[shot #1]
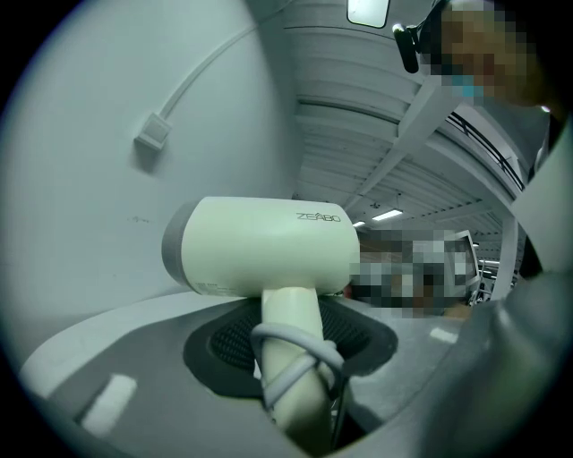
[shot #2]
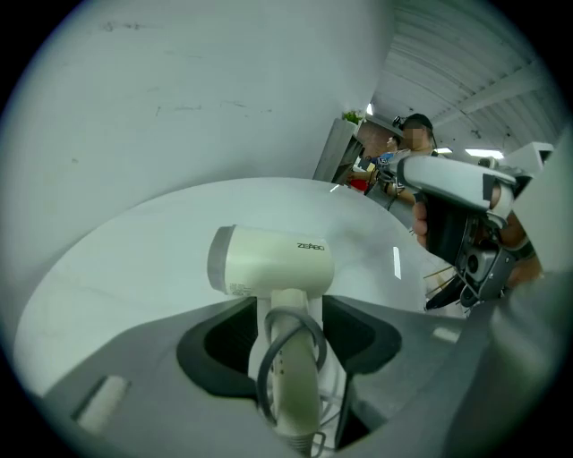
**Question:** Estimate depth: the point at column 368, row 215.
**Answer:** around 403 millimeters

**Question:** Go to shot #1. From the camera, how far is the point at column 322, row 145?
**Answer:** around 1772 millimeters

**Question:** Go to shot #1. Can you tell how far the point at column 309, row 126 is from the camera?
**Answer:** around 1478 millimeters

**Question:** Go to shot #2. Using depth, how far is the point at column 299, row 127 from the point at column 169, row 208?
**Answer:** around 519 millimeters

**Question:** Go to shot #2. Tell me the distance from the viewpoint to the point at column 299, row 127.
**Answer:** around 455 millimeters

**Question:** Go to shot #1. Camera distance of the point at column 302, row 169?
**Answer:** around 2633 millimeters

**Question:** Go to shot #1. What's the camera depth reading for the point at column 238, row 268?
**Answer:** around 72 millimeters

